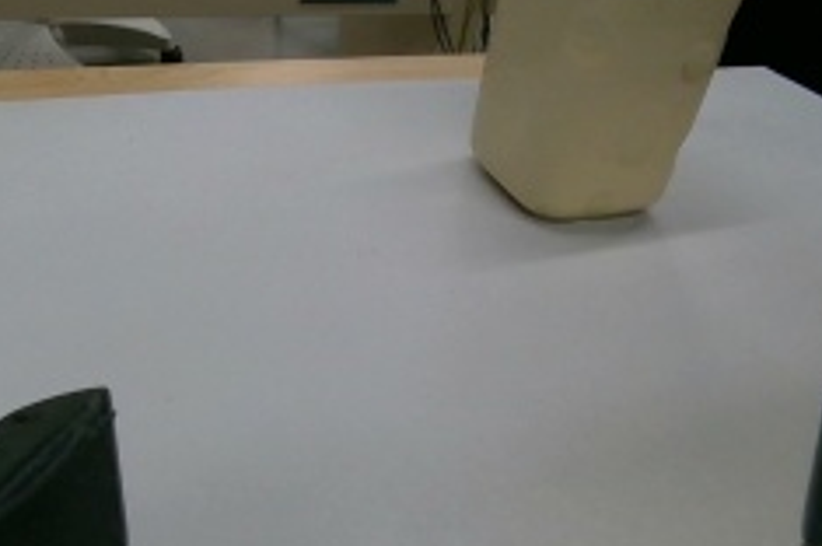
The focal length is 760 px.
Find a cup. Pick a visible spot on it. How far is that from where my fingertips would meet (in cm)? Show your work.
Where the fingertips would meet: pixel (449, 421), depth ~ 11.4 cm
Cup: pixel (613, 19), depth ~ 29.4 cm
Forward = object depth - fingertip depth = 29.4 - 11.4 = 18.0 cm
Right of the fingertips ~ 7.9 cm
Down from the fingertips ~ -14.5 cm
Total distance = sqrt(forward**2 + right**2 + down**2) = sqrt(18.0**2 + 7.9**2 + (-14.5)**2) = 24.4 cm
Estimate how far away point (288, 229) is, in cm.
32.8
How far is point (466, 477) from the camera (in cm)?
23.3
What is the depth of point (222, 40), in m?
2.091
